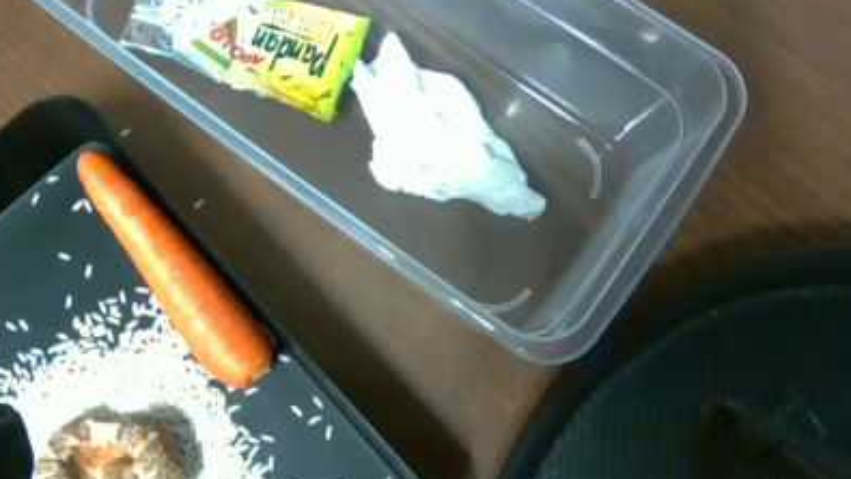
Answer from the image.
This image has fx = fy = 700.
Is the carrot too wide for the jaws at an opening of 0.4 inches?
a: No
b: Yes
b: Yes
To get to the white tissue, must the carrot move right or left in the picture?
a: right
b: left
a: right
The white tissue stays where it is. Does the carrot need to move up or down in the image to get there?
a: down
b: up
b: up
